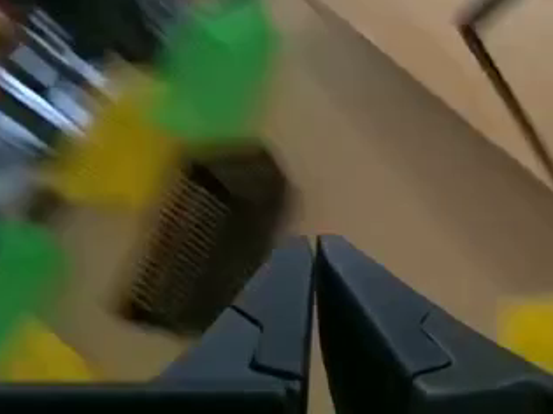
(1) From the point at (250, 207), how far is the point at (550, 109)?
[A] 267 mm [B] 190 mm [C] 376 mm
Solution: B
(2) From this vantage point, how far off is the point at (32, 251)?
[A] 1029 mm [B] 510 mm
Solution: B
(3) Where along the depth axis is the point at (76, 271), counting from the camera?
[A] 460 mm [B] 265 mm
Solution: A
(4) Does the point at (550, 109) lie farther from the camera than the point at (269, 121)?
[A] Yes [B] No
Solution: B
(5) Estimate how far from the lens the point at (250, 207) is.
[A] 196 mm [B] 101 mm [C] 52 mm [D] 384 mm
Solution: D
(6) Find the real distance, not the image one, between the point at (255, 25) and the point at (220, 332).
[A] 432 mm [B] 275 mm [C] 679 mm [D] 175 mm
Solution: A
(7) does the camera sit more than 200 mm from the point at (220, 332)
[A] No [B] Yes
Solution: A
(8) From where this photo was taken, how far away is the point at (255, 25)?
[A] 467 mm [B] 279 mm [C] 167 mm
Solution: A
